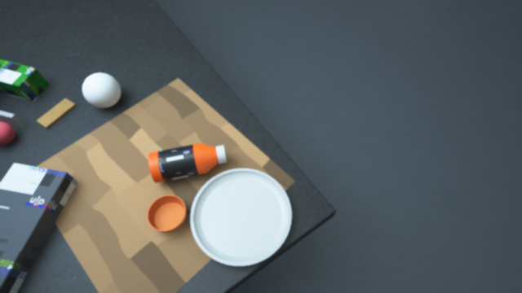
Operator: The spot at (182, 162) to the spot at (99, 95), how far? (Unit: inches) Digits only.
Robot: 8.8
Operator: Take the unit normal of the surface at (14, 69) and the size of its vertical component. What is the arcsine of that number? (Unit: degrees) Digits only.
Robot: 90
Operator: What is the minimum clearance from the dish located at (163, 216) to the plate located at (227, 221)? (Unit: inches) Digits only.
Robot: 0.3
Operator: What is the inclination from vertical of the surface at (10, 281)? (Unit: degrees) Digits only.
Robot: 0
